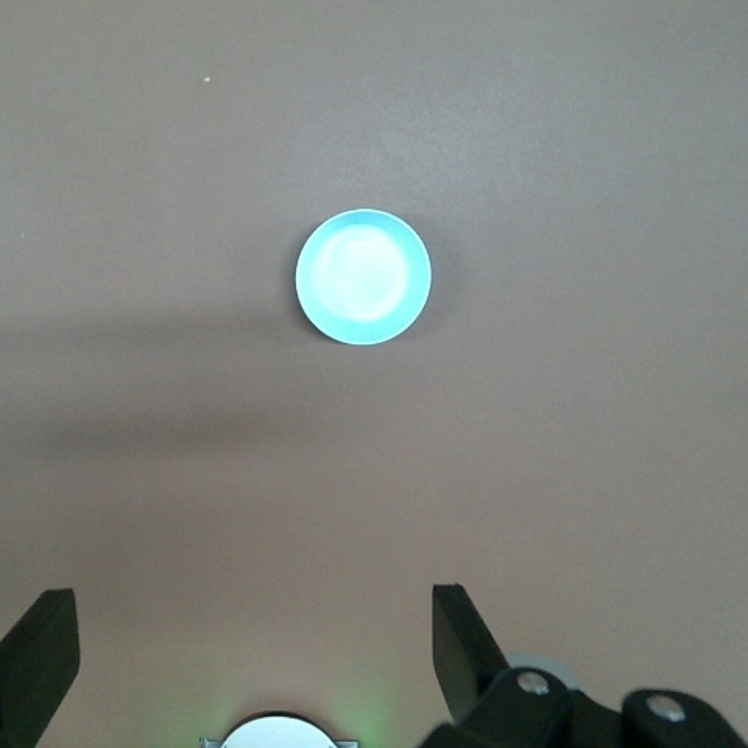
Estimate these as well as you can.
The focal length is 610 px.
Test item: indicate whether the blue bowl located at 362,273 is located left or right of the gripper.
right
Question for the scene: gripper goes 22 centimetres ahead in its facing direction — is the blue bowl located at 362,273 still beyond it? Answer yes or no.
Yes
